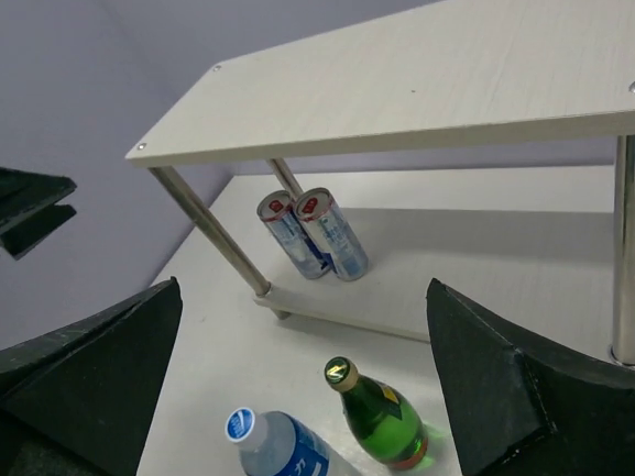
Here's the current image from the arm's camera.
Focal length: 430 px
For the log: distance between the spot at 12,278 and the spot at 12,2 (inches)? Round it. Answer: 18in.
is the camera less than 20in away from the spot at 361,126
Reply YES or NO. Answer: YES.
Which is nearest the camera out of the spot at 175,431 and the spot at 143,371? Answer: The spot at 143,371.
